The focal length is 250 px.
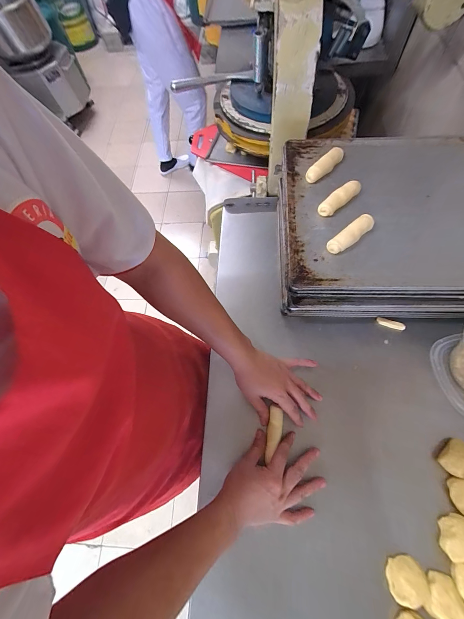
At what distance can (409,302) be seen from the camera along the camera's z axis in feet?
1.426

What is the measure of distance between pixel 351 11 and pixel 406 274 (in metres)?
0.695

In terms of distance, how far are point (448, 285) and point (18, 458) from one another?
52.3 cm

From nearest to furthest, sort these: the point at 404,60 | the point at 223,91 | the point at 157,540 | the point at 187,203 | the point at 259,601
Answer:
1. the point at 157,540
2. the point at 259,601
3. the point at 223,91
4. the point at 404,60
5. the point at 187,203

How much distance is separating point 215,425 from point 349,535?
27.9cm

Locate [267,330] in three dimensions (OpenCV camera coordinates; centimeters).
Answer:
(7.7, 4.6, 53.2)

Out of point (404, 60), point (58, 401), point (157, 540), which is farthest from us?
point (404, 60)

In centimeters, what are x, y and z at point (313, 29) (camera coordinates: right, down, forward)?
(15.2, -52.4, 46.6)

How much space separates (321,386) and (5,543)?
46.5 centimetres

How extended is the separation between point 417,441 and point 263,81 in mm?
940

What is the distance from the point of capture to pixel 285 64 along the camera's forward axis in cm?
52.5

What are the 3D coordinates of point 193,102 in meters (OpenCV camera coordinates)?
(-0.248, -1.330, 1.599)

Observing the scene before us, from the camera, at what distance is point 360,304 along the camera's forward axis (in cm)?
43.4

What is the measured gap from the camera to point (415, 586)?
34.3 centimetres

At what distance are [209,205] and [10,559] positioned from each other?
88.8 cm

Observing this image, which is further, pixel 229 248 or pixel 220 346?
pixel 229 248

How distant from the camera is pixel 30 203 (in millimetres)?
169

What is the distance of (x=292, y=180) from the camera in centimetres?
48.2

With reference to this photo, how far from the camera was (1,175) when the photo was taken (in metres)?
0.151

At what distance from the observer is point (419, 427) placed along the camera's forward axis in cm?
45.7

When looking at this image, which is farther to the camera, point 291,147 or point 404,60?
point 404,60

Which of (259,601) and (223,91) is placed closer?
(259,601)

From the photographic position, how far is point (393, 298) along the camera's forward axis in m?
0.423
